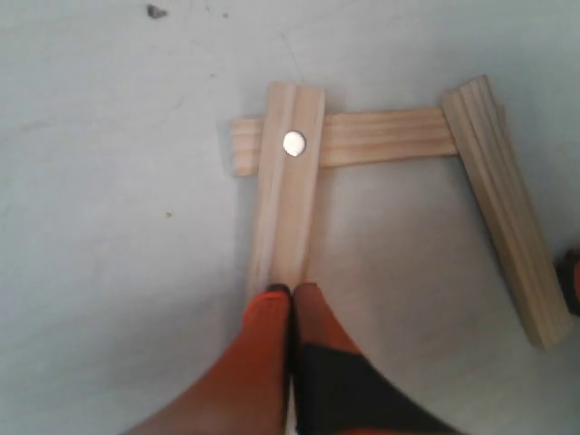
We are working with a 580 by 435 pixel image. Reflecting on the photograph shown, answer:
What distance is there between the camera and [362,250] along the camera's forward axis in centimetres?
16.1

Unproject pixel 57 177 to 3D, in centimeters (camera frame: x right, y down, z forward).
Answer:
(-6.6, -0.6, 12.9)

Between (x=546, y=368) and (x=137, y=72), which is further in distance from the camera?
(x=546, y=368)

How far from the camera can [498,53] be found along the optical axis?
191 millimetres

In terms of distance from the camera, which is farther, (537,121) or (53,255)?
(537,121)

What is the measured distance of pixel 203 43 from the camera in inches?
5.75

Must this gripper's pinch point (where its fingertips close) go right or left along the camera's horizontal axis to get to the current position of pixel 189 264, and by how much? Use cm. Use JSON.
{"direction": "left", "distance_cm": 3.3}

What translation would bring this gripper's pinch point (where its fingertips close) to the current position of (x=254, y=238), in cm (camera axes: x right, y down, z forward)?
(-1.2, -2.0, 1.3)

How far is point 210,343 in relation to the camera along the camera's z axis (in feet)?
0.463

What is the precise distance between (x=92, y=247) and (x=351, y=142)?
0.288 feet

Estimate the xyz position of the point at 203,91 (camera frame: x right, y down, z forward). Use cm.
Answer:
(-2.8, -3.4, 14.5)

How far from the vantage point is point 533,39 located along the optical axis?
0.652 feet

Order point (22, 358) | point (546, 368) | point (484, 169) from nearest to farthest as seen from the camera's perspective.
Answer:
point (22, 358) → point (484, 169) → point (546, 368)

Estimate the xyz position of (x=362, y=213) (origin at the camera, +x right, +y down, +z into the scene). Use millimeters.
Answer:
(27, 6, 162)

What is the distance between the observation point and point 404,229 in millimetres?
167

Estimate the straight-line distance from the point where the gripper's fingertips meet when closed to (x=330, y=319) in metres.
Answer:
0.026

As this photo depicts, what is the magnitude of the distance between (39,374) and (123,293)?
0.098ft

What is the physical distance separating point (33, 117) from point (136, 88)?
0.097ft

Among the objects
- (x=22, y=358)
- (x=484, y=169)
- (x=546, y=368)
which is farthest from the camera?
(x=546, y=368)

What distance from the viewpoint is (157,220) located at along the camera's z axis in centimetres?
13.7

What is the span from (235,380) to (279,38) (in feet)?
0.390

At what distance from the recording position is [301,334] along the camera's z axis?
0.294 ft

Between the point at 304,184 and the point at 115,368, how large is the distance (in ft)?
0.253

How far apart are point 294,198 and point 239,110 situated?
0.124ft

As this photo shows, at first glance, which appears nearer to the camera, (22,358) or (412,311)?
(22,358)

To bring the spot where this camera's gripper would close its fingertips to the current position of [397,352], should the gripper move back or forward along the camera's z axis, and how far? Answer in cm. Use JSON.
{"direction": "forward", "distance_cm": 4.0}

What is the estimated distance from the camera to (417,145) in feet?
0.525
